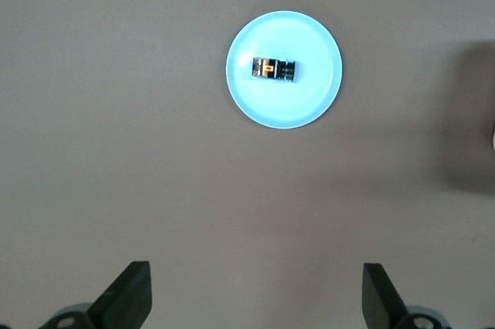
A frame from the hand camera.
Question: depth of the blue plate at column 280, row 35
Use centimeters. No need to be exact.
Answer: 58 cm

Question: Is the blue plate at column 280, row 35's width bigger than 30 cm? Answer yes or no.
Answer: no

